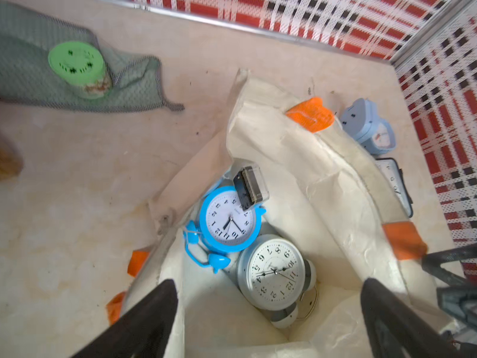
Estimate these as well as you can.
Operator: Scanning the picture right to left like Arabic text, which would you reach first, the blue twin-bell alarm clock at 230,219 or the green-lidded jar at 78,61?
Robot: the blue twin-bell alarm clock
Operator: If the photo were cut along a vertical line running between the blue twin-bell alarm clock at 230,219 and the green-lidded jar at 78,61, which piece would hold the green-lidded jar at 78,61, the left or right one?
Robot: left
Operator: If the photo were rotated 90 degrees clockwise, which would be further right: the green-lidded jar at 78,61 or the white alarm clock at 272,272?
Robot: the green-lidded jar
